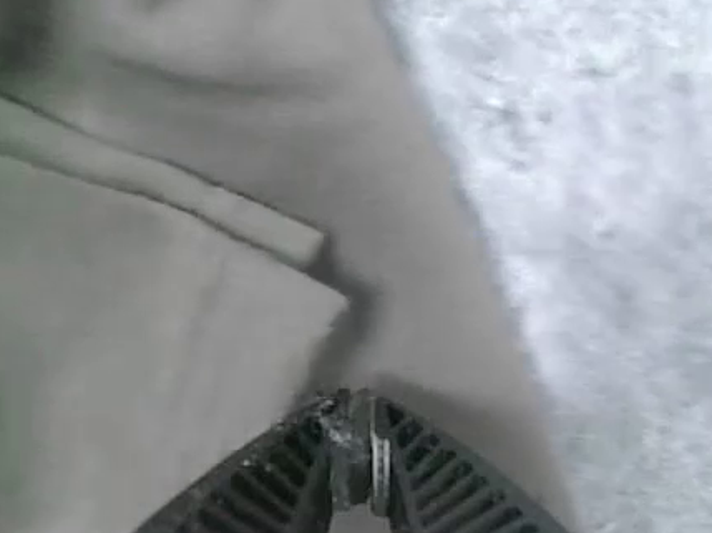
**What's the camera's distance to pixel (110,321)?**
13.2 cm

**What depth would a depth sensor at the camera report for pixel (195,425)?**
13.4 cm

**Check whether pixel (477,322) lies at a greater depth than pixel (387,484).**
yes

